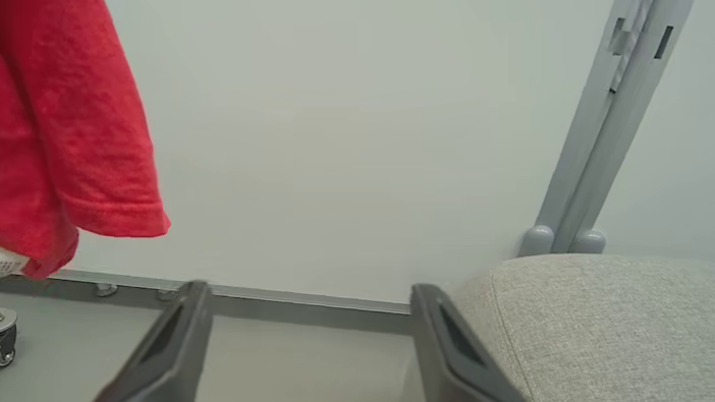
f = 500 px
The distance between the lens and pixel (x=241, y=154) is 66cm.
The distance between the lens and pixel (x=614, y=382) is 30cm.
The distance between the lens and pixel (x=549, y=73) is 63cm.
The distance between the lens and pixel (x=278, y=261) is 74cm.
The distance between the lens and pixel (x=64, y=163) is 21cm.
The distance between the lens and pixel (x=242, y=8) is 58cm.
